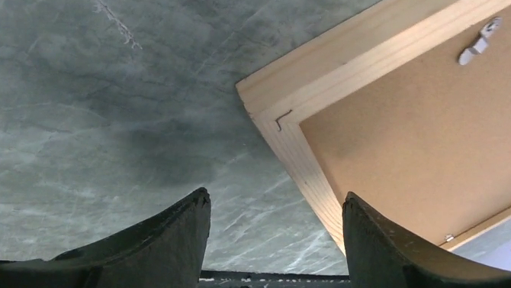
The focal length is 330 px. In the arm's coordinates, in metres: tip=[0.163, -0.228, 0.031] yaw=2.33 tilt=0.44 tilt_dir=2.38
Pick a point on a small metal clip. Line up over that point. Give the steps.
Small metal clip: at (474, 50)
Spot straight below the gripper: (260, 156)
Error right in the image ≈ 0.095 m
Error up in the image ≈ 0.044 m
Image right, in the arm's axes = (cos(yaw), sin(yaw)) = (cos(2.33), sin(2.33)) = (-0.688, 0.725)
Image up, in the arm's axes = (-sin(yaw), cos(yaw)) = (-0.725, -0.688)
Move = error right * image right + error up * image up = 0.095 * (-0.688, 0.725) + 0.044 * (-0.725, -0.688) = (-0.097, 0.039) m
Goal = tip + move = (0.163, -0.228) + (-0.097, 0.039) = (0.066, -0.189) m
Distance to move = sqrt((-0.097)^2 + 0.039^2) = 0.105 m
Lined up already (within 0.02 m)? 0.105 >= 0.02, so no
